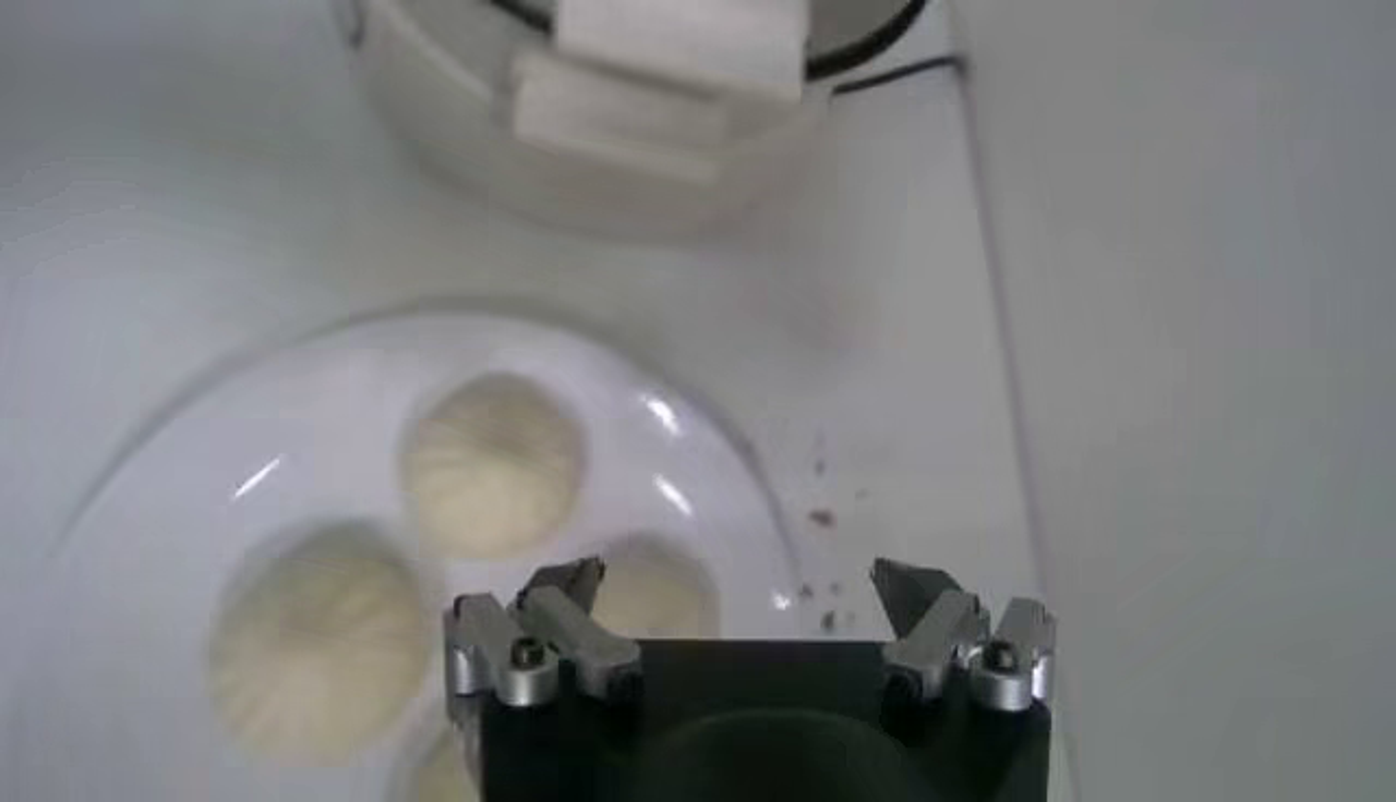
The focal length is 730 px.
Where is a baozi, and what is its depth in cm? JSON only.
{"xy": [496, 463], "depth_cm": 30.5}
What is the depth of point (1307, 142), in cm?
33.5
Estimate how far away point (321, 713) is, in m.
0.27
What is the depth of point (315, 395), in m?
0.32
